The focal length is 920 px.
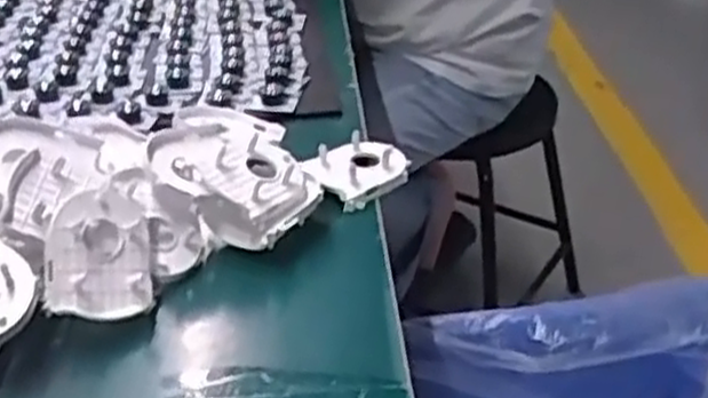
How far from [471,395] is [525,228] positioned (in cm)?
83.0

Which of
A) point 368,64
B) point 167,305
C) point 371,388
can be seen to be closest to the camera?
point 371,388

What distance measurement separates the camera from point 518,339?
0.782m

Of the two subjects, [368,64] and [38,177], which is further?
[368,64]

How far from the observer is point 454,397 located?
0.814 m

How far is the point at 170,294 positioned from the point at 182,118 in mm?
177

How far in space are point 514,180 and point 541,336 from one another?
746 mm

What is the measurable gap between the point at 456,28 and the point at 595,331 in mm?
528

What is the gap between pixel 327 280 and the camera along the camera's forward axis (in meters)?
0.615

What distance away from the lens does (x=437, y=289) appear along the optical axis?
1536 mm

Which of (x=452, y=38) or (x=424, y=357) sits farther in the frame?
(x=452, y=38)

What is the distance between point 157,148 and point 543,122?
80.3cm

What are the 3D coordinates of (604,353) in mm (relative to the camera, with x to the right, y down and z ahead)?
(211, 130, 778)

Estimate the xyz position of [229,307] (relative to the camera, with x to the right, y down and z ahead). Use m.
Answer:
(-0.083, 0.072, 0.615)

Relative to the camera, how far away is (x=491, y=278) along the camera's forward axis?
167.6 centimetres

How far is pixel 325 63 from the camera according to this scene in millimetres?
853

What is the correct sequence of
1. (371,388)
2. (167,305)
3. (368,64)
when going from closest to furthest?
(371,388), (167,305), (368,64)

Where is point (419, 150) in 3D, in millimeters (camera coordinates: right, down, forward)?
(88, -65, 1233)

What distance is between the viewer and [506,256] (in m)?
1.657

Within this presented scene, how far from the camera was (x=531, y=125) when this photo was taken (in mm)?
1280

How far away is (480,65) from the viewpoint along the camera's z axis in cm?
118.9

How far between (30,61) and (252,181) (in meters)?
0.340

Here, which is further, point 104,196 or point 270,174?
point 270,174
